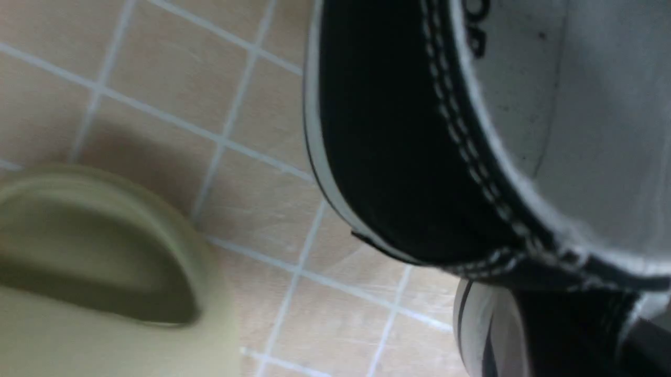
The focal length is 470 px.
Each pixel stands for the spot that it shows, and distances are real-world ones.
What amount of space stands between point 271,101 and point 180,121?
0.121 feet

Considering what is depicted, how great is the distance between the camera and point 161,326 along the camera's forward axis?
0.15 metres

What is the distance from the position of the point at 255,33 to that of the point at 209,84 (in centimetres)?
2.8

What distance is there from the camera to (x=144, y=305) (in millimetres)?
171

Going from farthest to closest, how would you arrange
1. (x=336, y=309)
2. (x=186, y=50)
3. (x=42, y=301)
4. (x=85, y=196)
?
(x=336, y=309) → (x=186, y=50) → (x=85, y=196) → (x=42, y=301)

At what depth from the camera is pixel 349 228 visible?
0.21 metres

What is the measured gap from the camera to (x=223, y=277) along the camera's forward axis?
181mm

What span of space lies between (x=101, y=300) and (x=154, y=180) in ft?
0.16

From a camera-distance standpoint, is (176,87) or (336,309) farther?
(336,309)

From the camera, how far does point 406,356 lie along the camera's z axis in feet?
0.71

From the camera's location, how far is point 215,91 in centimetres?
19.1

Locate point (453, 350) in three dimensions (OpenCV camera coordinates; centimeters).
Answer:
(5.0, 7.2, 22.2)

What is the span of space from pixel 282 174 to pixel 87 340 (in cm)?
9.2

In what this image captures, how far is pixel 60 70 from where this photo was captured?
0.580ft

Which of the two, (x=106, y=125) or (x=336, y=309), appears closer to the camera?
(x=106, y=125)

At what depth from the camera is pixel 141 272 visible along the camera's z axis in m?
0.17

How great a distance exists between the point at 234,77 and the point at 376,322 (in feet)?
0.40

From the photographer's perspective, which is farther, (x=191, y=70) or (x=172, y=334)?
(x=191, y=70)

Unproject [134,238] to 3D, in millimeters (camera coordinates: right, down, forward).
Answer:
(-76, 15, 172)

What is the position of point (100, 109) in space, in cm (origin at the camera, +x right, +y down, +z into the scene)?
(-9.3, -3.3, 18.1)

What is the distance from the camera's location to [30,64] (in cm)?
17.4

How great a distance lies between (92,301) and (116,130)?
64mm

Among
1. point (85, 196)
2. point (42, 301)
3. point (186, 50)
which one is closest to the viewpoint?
point (42, 301)
